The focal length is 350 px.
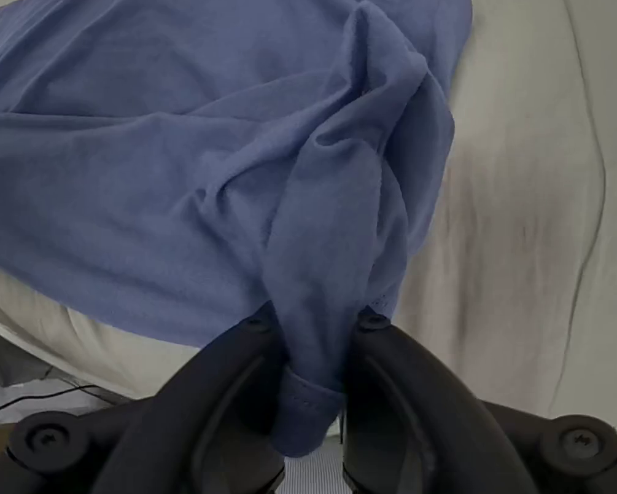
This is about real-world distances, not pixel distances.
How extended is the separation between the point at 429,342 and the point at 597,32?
0.764 feet

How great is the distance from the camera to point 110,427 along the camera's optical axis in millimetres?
62

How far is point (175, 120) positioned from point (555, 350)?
0.23 m

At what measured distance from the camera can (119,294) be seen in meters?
0.18

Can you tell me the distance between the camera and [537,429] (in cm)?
5.9

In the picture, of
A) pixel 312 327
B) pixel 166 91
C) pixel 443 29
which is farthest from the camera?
pixel 166 91

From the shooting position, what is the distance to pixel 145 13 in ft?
0.69

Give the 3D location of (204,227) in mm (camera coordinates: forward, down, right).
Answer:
(169, -8, -51)

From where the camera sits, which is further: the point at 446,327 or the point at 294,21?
the point at 294,21

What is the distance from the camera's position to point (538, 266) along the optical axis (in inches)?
5.73

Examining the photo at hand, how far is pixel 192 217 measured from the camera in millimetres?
171

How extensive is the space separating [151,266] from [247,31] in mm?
156

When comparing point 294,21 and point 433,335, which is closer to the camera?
point 433,335

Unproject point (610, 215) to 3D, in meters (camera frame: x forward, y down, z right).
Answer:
(0.140, -0.005, 0.159)

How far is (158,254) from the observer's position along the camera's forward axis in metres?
0.17

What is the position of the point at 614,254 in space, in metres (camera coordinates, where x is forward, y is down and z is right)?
(0.137, 0.015, 0.157)

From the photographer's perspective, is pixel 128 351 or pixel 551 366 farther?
pixel 128 351

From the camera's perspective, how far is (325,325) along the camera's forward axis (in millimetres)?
105

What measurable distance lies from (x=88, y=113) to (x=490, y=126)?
0.854 ft

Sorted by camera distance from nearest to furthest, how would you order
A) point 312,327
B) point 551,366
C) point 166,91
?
point 312,327
point 551,366
point 166,91

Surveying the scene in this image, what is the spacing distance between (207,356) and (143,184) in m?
0.13

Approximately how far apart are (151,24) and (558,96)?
0.29 meters

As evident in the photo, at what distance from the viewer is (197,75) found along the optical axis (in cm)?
19.3
